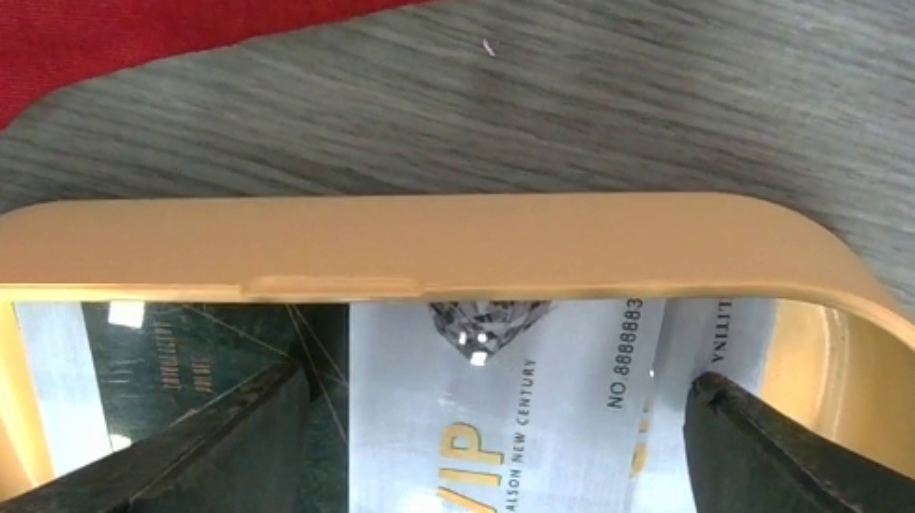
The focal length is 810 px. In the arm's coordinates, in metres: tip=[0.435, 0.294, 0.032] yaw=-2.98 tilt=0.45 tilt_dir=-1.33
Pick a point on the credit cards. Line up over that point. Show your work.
Credit cards: at (512, 467)
Going straight down, the gripper lands at: (493, 382)
Gap right in the picture ≈ 0.004 m
Gap up in the picture ≈ -0.020 m
Picture right, in the arm's axes = (cos(yaw), sin(yaw)) = (cos(-2.98), sin(-2.98)) = (-0.987, -0.161)
Picture up, in the arm's axes = (-sin(yaw), cos(yaw)) = (0.161, -0.987)
Move = gap right × picture right + gap up × picture up = 0.004 × (-0.987, -0.161) + (-0.020) × (0.161, -0.987) = (-0.007, 0.019) m
New position = tip + move = (0.435, 0.294) + (-0.007, 0.019) = (0.428, 0.313) m
Distance to move = √((-0.007)² + 0.019²) = 0.02025 m
Lined up before moving (within 0.02 m)? 0.02025 ≥ 0.02, so no
